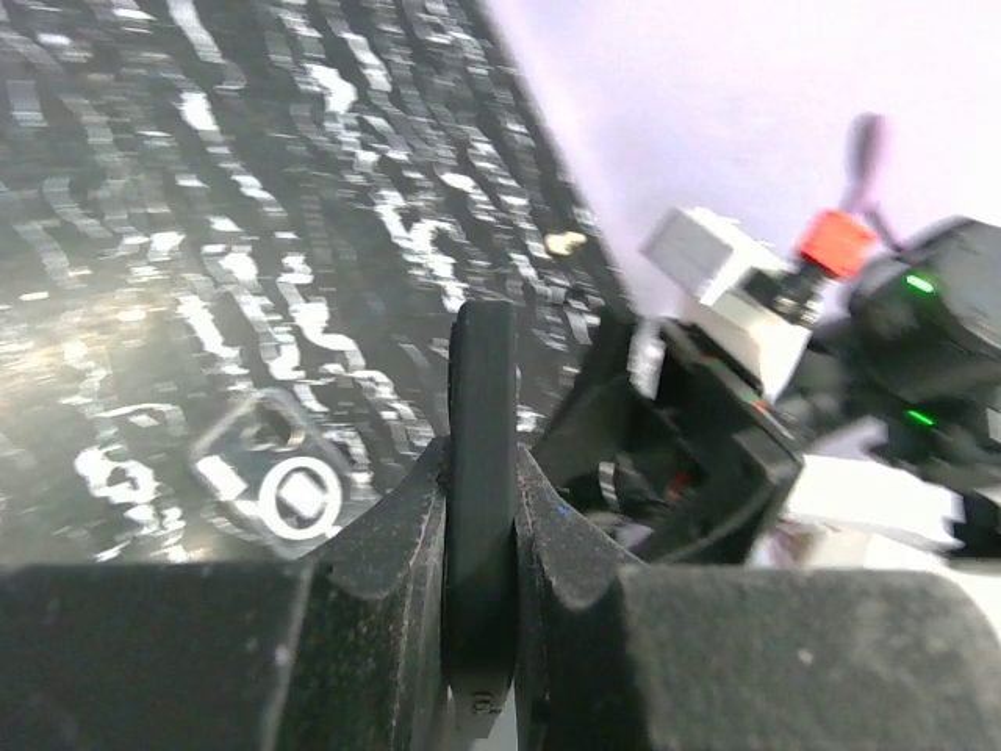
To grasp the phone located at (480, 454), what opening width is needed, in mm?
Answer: 11
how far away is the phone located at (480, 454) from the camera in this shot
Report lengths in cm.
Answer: 11
